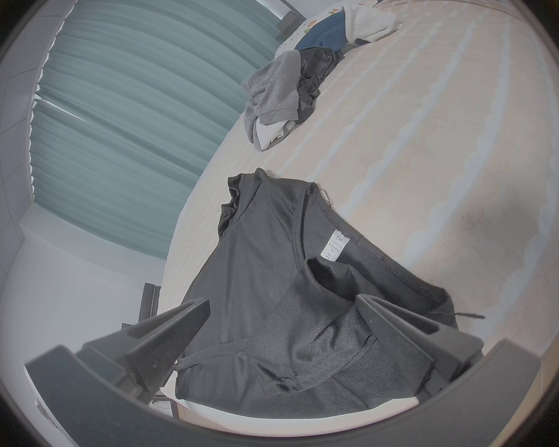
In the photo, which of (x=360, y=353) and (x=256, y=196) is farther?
(x=256, y=196)

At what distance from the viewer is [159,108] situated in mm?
997

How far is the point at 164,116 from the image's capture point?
106.4cm

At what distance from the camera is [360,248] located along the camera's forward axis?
13.4cm

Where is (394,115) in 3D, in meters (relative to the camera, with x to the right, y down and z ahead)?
(0.139, -0.129, 0.143)

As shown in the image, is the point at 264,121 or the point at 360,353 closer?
the point at 360,353

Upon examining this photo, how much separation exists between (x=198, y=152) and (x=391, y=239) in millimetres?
1717

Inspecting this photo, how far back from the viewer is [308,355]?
11.0 centimetres

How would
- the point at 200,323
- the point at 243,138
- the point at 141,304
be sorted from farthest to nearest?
1. the point at 141,304
2. the point at 243,138
3. the point at 200,323

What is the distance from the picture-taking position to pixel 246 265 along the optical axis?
0.844ft

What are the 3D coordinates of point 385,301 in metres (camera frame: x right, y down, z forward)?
(0.058, 0.043, 0.072)

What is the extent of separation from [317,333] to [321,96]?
15.77 inches

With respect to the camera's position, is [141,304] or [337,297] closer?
[337,297]

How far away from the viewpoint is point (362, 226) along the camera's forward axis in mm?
142

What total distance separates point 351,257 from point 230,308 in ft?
0.71

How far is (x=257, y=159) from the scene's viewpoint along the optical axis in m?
0.39

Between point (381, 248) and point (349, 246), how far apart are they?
3.0cm

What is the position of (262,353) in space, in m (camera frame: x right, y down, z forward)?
(-0.018, 0.142, 0.147)

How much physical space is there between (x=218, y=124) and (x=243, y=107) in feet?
0.92

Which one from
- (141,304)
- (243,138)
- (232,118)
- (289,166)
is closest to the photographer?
(289,166)

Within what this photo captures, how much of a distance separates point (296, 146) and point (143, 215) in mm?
2246

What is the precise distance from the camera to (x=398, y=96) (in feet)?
0.47

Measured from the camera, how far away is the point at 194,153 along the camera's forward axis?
139.0 centimetres
